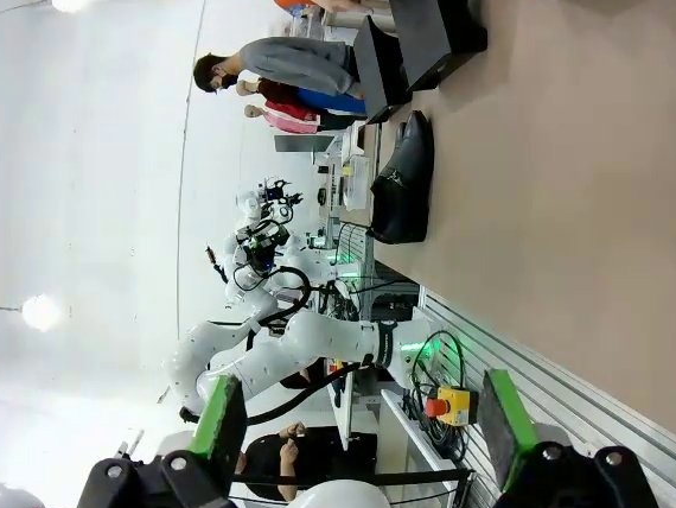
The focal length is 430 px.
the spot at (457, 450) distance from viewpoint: 89 centimetres
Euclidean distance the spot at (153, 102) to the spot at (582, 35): 560 centimetres
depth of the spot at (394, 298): 223 centimetres
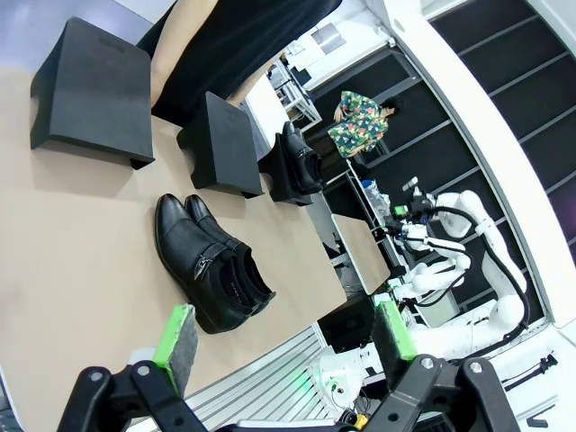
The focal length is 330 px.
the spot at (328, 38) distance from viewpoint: 508 centimetres
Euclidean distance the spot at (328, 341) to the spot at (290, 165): 158 centimetres
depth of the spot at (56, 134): 36 centimetres
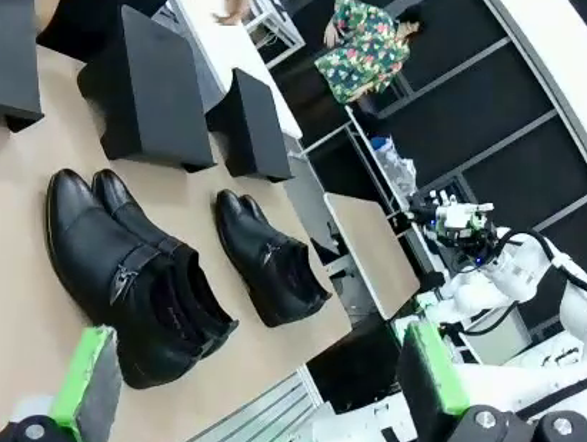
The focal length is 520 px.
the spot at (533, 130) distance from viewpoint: 461 centimetres
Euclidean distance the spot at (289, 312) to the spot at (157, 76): 45 centimetres
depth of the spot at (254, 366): 80 centimetres
